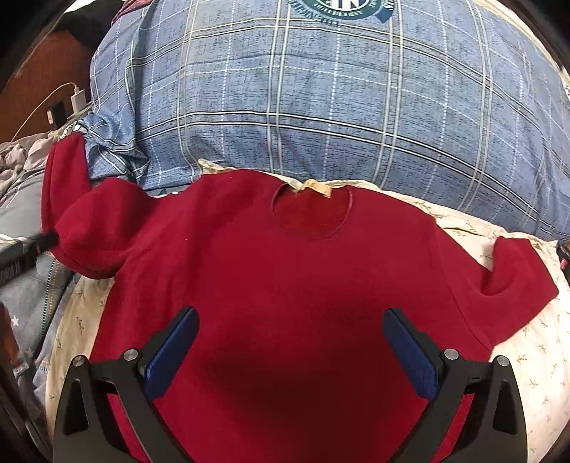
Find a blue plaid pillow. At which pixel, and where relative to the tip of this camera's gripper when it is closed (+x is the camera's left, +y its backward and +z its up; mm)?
[321, 107], offset (-38, -103, 204)

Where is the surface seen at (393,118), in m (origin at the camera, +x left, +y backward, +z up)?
(-0.133, -0.223, 0.159)

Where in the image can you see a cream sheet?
(527, 356)

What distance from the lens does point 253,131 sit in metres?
0.258

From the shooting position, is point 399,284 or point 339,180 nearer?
point 399,284

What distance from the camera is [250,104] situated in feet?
0.787

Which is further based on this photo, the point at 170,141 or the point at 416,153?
the point at 170,141

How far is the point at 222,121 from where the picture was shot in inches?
10.04

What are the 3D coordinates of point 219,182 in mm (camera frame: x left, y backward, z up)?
(89, -259, 76)

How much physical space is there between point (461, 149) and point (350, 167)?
0.175m

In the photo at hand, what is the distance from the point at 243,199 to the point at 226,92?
0.511 ft

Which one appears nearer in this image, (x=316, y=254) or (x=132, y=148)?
(x=316, y=254)

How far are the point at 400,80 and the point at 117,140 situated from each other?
444mm

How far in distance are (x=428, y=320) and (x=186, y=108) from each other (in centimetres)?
39.7

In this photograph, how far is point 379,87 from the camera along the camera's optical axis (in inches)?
8.18

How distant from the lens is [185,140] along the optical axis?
0.272 m

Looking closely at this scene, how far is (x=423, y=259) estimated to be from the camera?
210 mm

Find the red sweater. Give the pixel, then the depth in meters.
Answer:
[285,271], 0.198 meters

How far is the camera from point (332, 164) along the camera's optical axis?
270mm

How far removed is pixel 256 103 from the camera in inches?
9.37
